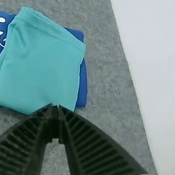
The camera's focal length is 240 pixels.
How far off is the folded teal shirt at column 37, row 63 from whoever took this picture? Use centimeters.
About 38.4 centimeters.

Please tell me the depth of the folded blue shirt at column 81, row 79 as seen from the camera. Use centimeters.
It's 46.3 centimeters away.

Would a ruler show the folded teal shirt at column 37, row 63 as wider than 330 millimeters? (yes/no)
no

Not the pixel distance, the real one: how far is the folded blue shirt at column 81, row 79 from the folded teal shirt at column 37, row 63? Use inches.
Estimated: 4.4 inches.

